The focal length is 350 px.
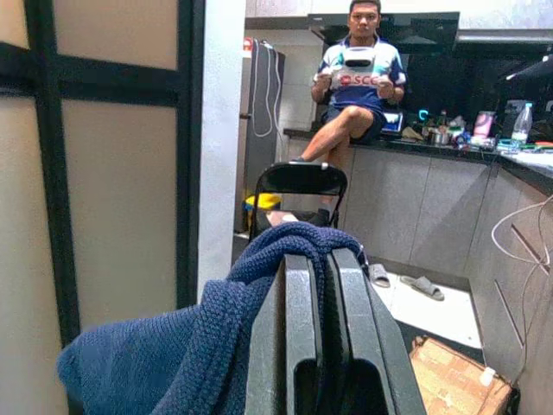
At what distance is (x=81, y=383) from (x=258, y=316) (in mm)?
89

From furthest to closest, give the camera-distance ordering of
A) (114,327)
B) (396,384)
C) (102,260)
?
1. (102,260)
2. (114,327)
3. (396,384)

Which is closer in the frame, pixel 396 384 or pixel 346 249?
pixel 396 384

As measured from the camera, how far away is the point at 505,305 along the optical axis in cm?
128.0

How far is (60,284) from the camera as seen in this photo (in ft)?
2.785

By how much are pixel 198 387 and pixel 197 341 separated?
10 mm

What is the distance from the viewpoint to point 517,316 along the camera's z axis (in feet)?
3.725

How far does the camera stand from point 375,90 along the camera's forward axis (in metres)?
1.841

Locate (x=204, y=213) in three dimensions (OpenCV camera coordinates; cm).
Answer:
(-21.6, 2.9, 106.0)

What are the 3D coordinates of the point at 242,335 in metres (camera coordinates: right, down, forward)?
(-0.009, 0.034, 0.091)

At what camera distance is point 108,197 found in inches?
34.42

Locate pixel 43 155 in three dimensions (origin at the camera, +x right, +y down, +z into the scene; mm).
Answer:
(-507, -105, 767)

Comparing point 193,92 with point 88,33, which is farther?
point 193,92

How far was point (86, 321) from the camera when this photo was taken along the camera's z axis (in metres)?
0.920

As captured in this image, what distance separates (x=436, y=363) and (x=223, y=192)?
85.8 cm

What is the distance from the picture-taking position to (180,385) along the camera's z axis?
0.084m

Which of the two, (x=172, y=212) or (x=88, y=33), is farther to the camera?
(x=172, y=212)

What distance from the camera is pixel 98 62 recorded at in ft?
2.562

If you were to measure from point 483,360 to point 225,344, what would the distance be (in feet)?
5.519

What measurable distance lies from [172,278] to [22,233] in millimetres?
403

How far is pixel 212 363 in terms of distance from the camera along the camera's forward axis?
85mm

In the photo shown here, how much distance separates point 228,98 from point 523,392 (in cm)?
119.0

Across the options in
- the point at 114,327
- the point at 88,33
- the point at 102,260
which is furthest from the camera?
the point at 102,260
